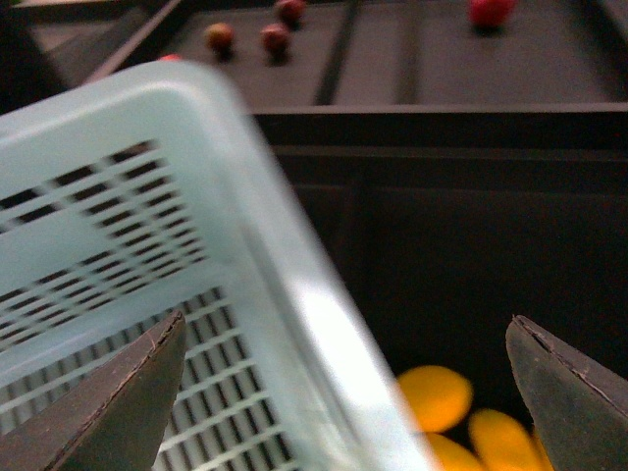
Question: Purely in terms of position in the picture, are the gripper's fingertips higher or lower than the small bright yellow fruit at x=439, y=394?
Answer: Higher.

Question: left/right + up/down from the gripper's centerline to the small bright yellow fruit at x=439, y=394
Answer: Right 0.122 m, down 0.274 m.

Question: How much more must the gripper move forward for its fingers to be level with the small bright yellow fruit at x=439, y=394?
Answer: Approx. 0.196 m.

